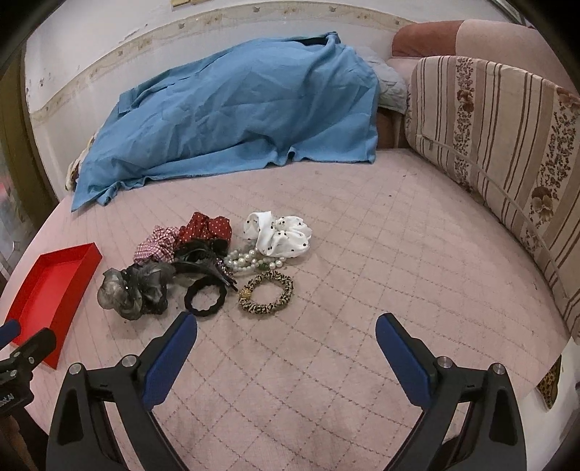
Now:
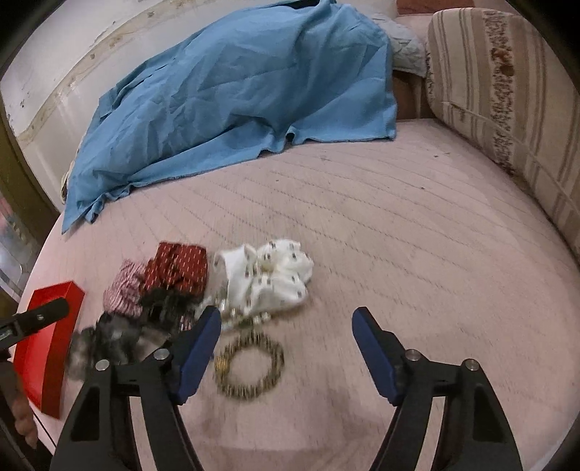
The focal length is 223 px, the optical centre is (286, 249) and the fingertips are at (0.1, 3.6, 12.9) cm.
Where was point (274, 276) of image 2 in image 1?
[288, 232]
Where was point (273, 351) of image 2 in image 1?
[286, 282]
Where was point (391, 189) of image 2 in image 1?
[366, 195]
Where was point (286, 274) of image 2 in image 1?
[296, 232]
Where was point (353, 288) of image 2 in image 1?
[338, 250]
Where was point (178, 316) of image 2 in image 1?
[214, 257]
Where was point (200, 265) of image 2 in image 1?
[228, 230]
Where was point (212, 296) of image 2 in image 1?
[237, 250]
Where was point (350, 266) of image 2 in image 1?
[336, 237]
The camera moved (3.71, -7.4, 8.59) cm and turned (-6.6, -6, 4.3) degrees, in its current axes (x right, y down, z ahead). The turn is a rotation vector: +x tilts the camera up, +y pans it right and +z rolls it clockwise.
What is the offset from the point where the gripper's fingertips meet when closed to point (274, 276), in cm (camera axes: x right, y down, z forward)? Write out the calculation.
Same point in image 1: (288, 232)
Lens distortion: small
Corrected for the turn = (288, 232) rotated by (6.6, 6, -4.3) degrees = (309, 205)
Disparity in y = 205 - 276 = -71 px
Pixels from centre = 205 - 249 = -44 px
Depth = (focal length * move down - pixels from centre * move ahead) / disparity = (223 * (-7.4) - (-44) * 8.59) / (-71) = (-1650.2 - (-377.96)) / (-71) = -1272.24 / (-71) = 17.9 cm
Right of the camera = (x - centre x) * depth / focal length = (274 - 286) * 17.9 / 223 = -1.0 cm
Down from the camera = (y - centre y) * depth / focal length = (276 - 249) * 17.9 / 223 = 2.2 cm
Offset = (right, down, depth) - fingertips = (-1.0, 2.2, 17.9) - (0.1, 3.6, 12.9) = (-1.1, -1.4, 5.0) cm
Between the fingers? no
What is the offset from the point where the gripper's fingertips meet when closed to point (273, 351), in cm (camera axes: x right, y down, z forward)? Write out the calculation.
Same point in image 1: (286, 282)
Lens distortion: too large to triangulate
Estimated depth ~ 16.7 cm
Right of the camera ~ -1.0 cm
Down from the camera ~ 8.3 cm
Offset = (right, down, depth) - fingertips = (-1.0, 8.3, 16.7) - (0.1, 3.6, 12.9) = (-1.1, 4.7, 3.8) cm
Between the fingers? no
